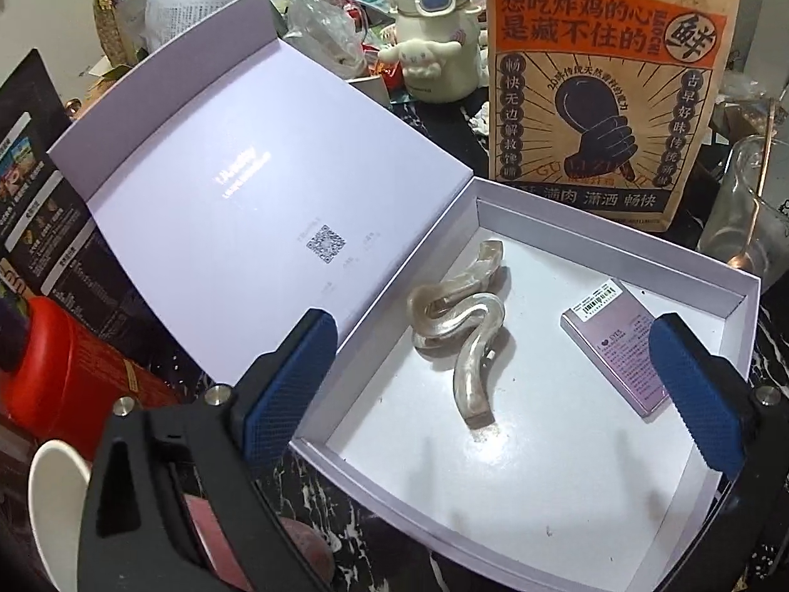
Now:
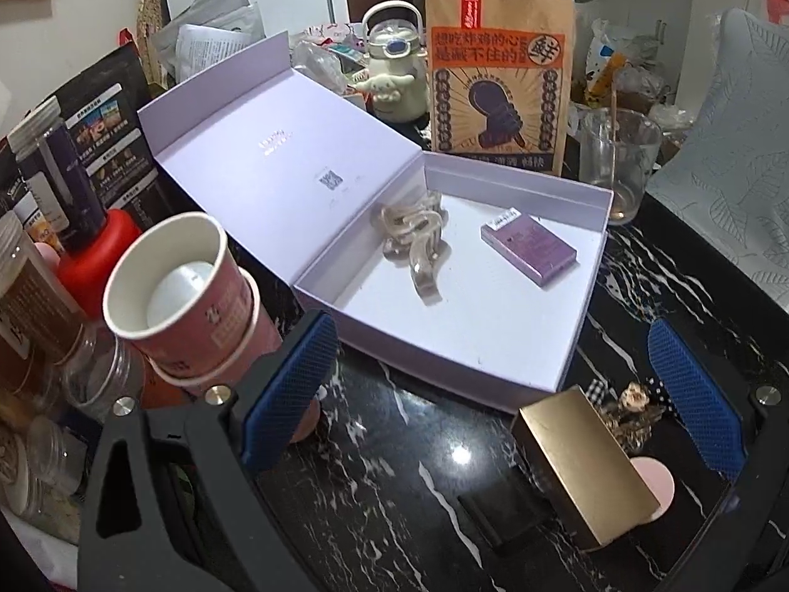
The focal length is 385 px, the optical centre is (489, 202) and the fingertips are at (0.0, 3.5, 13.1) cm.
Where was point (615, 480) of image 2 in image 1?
out of view
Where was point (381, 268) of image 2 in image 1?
[408, 373]
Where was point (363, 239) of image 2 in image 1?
[378, 334]
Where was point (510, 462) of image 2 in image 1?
out of view
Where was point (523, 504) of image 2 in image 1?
out of view
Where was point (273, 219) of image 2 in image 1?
[236, 318]
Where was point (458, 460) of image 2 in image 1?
out of view
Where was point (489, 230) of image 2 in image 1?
[574, 320]
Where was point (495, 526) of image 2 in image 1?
out of view
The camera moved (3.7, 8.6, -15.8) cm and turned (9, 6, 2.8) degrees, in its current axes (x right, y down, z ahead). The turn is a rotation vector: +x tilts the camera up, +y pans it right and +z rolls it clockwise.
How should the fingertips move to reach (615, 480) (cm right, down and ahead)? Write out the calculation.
In image 1: out of view, so can't triangulate
Estimated depth ~ 16.7 cm
Right of the camera ~ 7.1 cm
Down from the camera ~ 15.7 cm
Offset = (right, down, depth) - fingertips = (7.1, 15.7, 16.7) - (0.0, 3.5, 13.1) = (7.1, 12.2, 3.6) cm
Between the fingers? no
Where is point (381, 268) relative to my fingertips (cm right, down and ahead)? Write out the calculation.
In image 1: (408, 373)
Lens distortion: noticeable, but triangulation still works here
Without the rotation = (408, 373) rotated by (-9, -6, -2.8) degrees = (366, 463)
Parallax in y = 463 - 268 = 195 px
Pixels from centre = 463 - 202 = 261 px
Depth = (focal length * move down - pixels from centre * move ahead) / parallax = (385 * 8.6 - 261 * (-15.8)) / 195 = (3311 - (-4123.8)) / 195 = 7434.8 / 195 = 38.1 cm
Right of the camera ~ -11.1 cm
Down from the camera ~ 6.8 cm
Offset = (right, down, depth) - fingertips = (-11.1, 6.8, 38.1) - (0.0, 3.5, 13.1) = (-11.1, 3.3, 25.0) cm
Between the fingers? no
